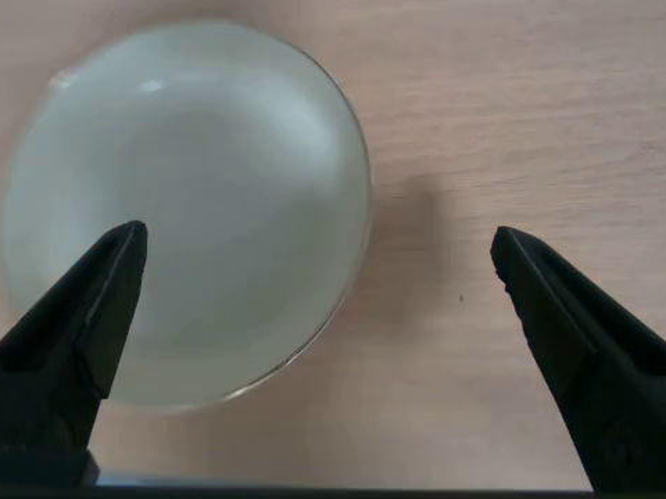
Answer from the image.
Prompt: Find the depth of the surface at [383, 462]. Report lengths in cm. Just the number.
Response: 16.8

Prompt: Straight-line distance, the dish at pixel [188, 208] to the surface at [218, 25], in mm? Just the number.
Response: 73

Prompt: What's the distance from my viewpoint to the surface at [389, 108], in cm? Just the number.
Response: 18.2

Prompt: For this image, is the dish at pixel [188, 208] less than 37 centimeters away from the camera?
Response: yes

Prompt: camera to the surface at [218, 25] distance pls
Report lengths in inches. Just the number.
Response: 6.7

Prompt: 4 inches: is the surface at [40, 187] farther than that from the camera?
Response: yes

